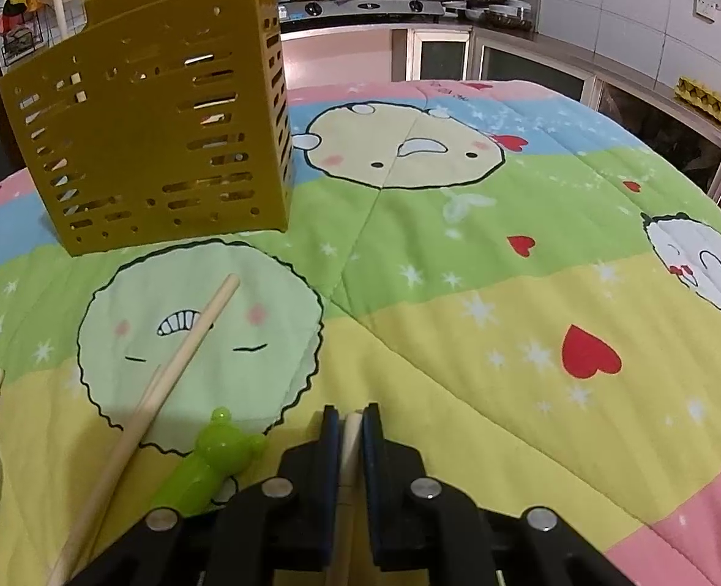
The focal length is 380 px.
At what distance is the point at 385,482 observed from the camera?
76 millimetres

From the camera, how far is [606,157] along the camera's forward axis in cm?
24.4

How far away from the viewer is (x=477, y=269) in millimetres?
163

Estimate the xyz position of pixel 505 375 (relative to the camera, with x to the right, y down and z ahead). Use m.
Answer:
(0.053, 0.029, 0.127)

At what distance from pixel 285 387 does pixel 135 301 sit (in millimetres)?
90

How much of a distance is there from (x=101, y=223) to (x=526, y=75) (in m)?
1.434

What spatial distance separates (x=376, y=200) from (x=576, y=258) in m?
0.111

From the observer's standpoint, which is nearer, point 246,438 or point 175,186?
point 246,438

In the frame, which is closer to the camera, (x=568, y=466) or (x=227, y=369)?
(x=568, y=466)

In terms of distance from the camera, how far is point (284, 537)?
5.9cm

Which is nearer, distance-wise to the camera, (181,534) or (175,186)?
(181,534)

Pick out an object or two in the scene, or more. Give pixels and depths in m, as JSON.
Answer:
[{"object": "cartoon quilt", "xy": [530, 294], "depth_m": 0.151}, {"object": "chopstick", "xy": [344, 527], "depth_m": 0.093}]

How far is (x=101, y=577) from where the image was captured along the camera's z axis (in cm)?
3.7

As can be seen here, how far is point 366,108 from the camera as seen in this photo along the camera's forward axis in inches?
11.62

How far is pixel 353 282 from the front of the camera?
0.538 ft

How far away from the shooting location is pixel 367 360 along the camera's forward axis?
136 mm

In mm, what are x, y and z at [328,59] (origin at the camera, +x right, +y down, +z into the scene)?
(-97, -763, 1055)

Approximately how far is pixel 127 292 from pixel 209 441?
9.9cm
